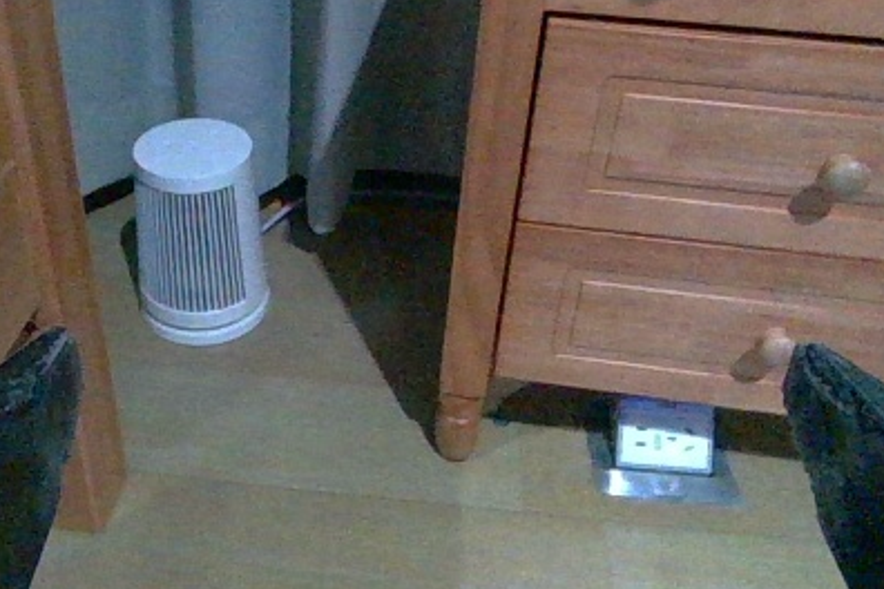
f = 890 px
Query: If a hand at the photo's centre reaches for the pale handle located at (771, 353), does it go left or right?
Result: right
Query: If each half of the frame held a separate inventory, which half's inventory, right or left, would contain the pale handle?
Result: right
